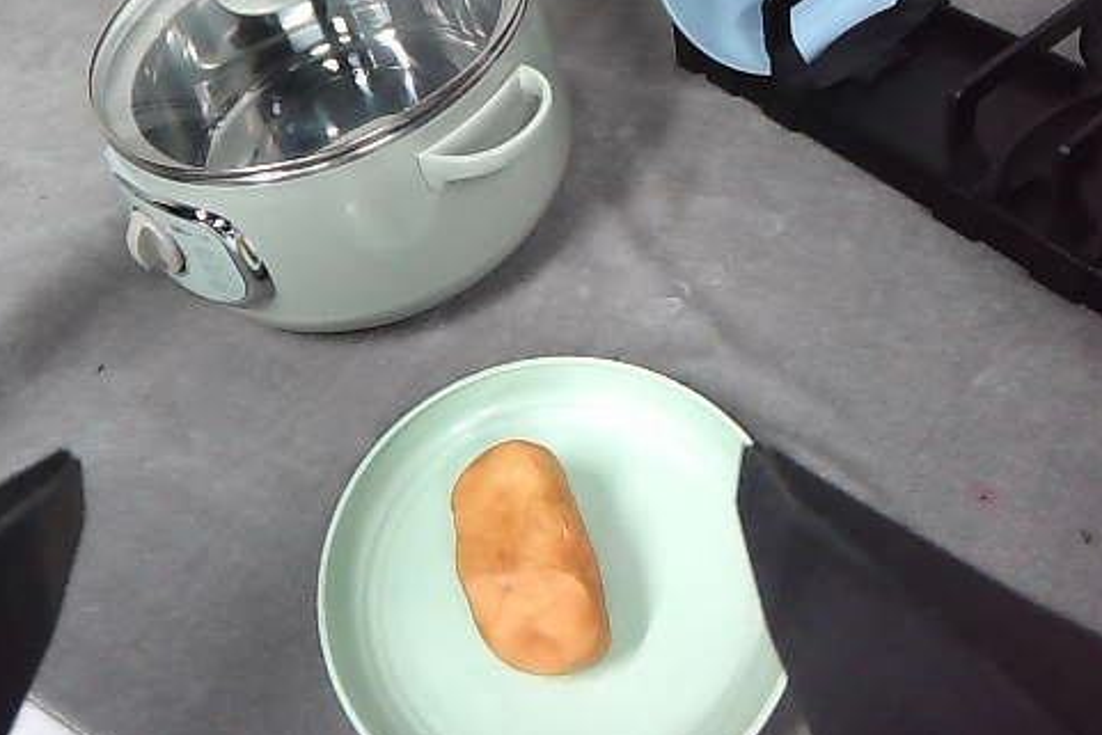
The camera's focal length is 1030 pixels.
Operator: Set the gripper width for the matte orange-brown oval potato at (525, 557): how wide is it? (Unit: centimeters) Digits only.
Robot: 5.1
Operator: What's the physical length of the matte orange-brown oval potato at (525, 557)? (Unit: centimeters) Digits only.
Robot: 9.0
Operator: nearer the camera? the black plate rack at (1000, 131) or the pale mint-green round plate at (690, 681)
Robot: pale mint-green round plate
